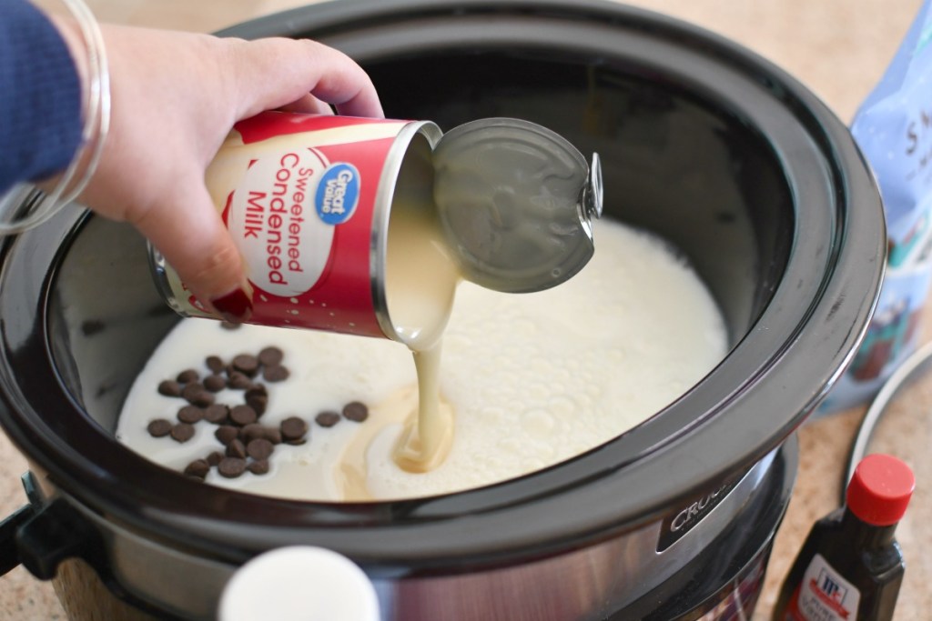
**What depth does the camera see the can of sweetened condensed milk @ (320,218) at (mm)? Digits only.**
486

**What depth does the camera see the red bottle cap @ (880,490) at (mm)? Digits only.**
537

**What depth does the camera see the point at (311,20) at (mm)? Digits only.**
642

